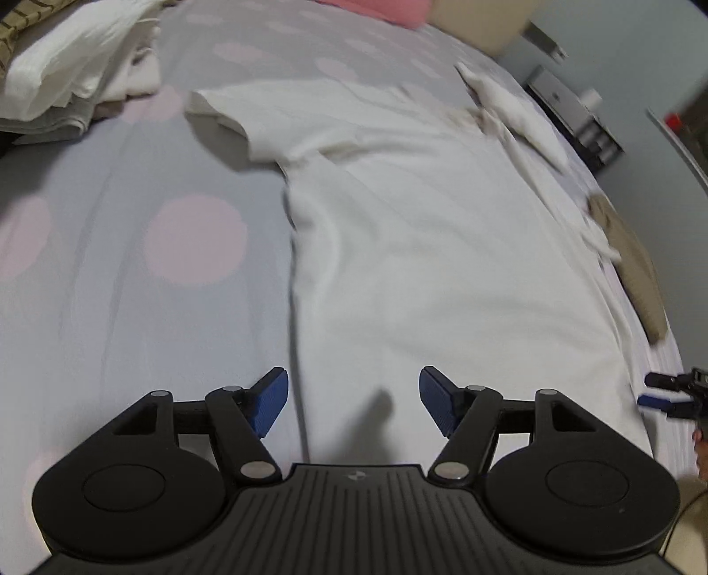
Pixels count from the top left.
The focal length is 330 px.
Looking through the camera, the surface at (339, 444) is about 16.5 cm away.
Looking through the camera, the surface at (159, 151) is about 20.7 cm away.
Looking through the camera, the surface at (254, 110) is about 22.0 cm away.
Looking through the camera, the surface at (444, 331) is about 22.4 cm away.
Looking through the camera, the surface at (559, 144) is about 55.8 cm away.
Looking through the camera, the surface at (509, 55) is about 111.8 cm away.
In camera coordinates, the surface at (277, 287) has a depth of 19.6 cm.
